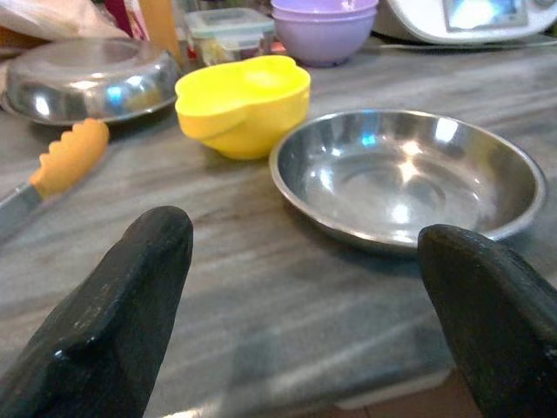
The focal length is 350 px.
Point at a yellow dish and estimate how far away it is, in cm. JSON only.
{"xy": [237, 108], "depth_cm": 23.1}
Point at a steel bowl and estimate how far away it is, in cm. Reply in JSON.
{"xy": [376, 176], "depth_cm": 25.1}
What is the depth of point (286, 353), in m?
0.15
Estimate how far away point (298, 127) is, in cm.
25.8
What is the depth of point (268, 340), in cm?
15.9
